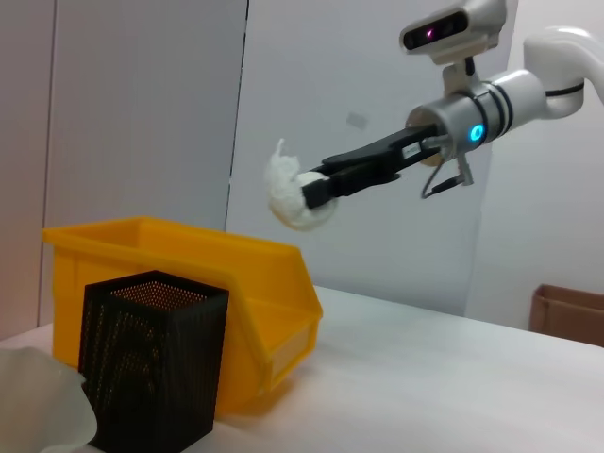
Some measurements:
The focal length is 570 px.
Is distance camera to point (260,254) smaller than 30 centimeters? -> No
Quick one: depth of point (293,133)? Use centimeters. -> The depth is 91 centimeters.
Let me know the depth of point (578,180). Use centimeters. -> Depth: 264 centimeters.
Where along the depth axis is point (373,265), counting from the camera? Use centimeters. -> Depth: 90 centimeters.
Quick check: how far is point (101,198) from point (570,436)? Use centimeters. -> I'd say 53 centimeters.
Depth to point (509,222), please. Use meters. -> 2.75 meters, roughly.
